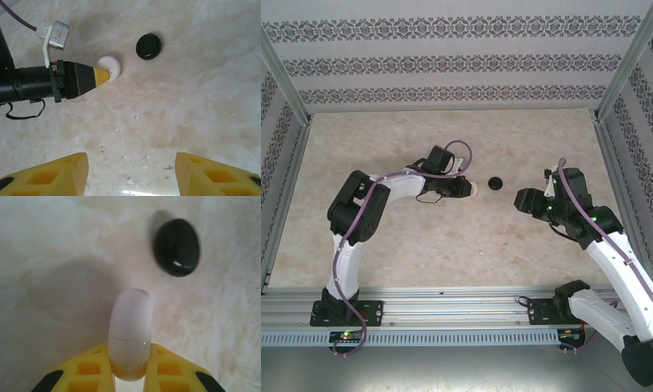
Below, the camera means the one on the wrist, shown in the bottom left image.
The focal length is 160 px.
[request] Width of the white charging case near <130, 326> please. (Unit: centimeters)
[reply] I'd put it at 1.9 cm.
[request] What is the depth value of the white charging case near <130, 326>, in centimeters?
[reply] About 6.9 cm.
